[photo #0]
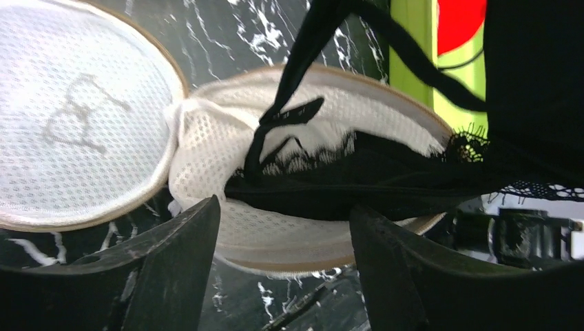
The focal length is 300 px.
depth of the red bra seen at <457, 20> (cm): 42
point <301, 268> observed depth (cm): 15
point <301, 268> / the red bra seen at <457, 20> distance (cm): 44
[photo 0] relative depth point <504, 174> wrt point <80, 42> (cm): -9
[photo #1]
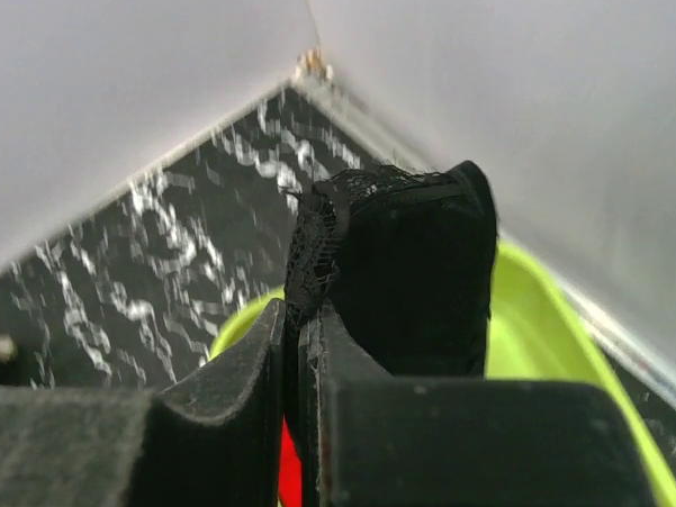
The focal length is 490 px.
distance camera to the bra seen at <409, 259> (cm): 17
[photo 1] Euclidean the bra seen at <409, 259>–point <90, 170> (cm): 56
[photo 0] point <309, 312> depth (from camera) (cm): 32
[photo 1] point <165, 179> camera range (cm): 61
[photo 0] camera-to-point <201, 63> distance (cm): 26
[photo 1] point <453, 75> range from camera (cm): 45
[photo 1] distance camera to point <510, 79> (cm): 39
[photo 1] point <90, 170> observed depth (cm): 60
